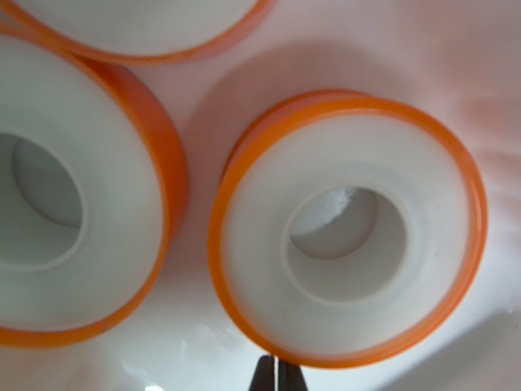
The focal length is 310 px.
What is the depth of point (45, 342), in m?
0.08
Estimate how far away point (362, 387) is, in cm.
12.5
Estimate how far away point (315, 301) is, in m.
0.08
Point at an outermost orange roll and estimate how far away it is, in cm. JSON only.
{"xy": [19, 166], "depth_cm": 8.1}
